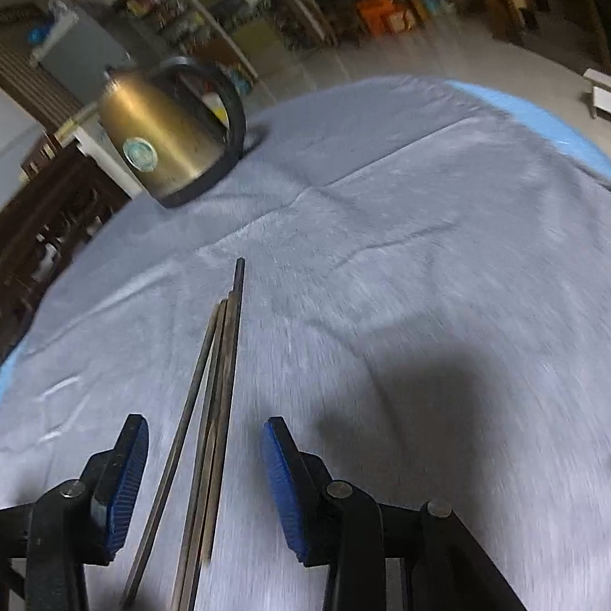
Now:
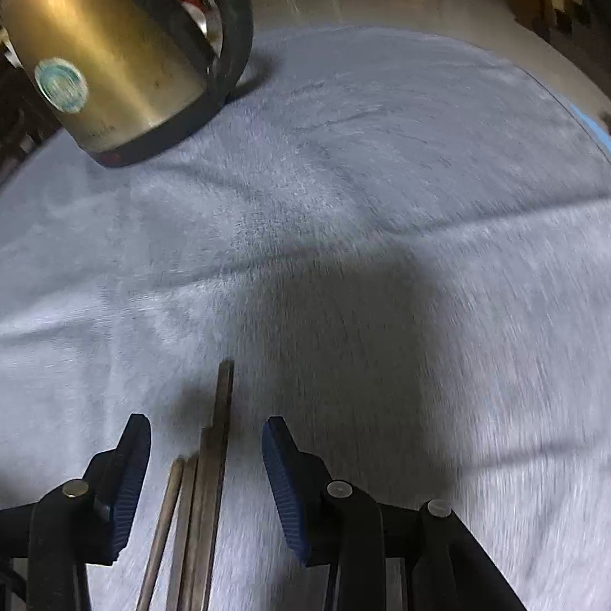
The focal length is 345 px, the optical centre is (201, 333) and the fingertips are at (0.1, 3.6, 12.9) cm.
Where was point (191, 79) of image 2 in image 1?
[215, 145]
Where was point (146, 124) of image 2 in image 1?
[192, 175]
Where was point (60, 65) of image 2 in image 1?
[139, 141]
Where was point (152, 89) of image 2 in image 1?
[193, 153]
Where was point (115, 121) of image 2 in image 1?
[174, 174]
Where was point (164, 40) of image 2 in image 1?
[195, 122]
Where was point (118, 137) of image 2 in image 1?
[176, 185]
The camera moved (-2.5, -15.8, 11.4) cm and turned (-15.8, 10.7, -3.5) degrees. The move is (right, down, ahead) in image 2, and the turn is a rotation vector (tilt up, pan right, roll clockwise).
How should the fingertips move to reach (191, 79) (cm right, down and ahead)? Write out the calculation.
Match in image 1: (215, 145)
Lens distortion: too large to triangulate
Depth ~ 21.3 cm
Right of the camera ~ -0.8 cm
Down from the camera ~ -19.8 cm
From the fingertips = (right, down, depth) - fingertips = (-0.8, -19.8, 21.3) - (0.1, 3.6, 12.9) = (-0.9, -23.4, 8.4) cm
Between the fingers? no
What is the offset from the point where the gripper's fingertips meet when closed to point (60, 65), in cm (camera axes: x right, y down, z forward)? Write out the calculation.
Match in image 1: (139, 141)
Lens distortion: too large to triangulate
Depth ~ 18.2 cm
Right of the camera ~ -10.6 cm
Down from the camera ~ -20.0 cm
From the fingertips = (right, down, depth) - fingertips = (-10.6, -20.0, 18.2) - (0.1, 3.6, 12.9) = (-10.7, -23.6, 5.3) cm
Between the fingers? no
